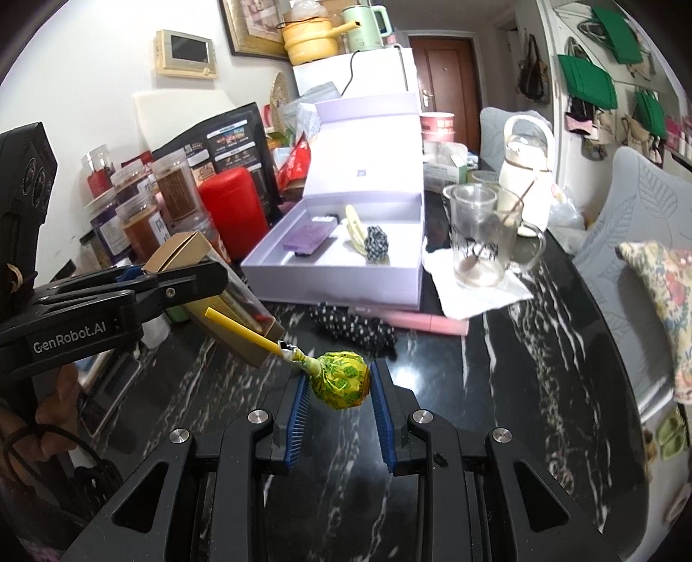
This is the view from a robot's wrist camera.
Q: is the surface at column 275, row 464 further away than 100 millimetres from cam
A: No
Q: Quick one: the pink bar at pixel column 426, row 322 or the open lilac gift box at pixel column 346, row 255, which is farther out from the camera?
A: The open lilac gift box
Q: Compare the depth of the surface at column 238, row 308 and the yellow-green wrapper at pixel column 342, row 379. Which is farther?
A: The surface at column 238, row 308
Q: How much distance separates the camera from the surface at column 213, row 230? A rough figure will do. Don't use digits.
A: Three hundred seventy-two millimetres
